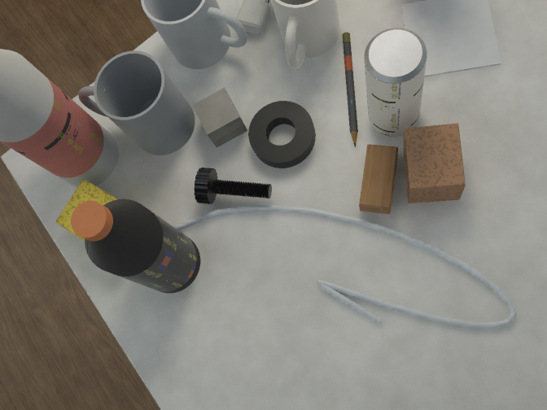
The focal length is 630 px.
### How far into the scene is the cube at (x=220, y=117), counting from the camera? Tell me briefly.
Approximately 26.1 inches.

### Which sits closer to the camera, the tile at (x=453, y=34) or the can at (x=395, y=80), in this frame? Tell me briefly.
The closer one is the can.

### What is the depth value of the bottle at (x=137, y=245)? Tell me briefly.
Looks like 20.4 inches.

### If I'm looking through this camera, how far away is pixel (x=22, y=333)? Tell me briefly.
Estimated at 55.3 inches.

